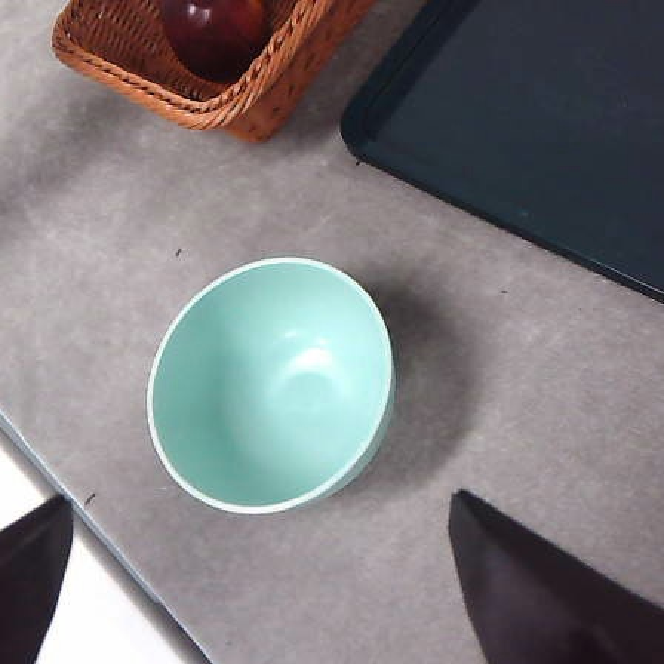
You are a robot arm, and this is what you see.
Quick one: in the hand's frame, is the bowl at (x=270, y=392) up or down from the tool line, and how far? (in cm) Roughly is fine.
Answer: down: 7
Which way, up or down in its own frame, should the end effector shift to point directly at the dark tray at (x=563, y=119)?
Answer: up
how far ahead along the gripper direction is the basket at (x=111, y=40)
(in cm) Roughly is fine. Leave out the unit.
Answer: 41
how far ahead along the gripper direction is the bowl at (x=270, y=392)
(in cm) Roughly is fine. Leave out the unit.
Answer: 22
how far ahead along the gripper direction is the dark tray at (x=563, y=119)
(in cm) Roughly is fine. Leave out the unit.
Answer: 25
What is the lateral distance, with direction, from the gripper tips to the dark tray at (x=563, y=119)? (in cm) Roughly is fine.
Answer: right: 15
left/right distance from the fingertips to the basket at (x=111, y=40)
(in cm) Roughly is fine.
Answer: left: 10
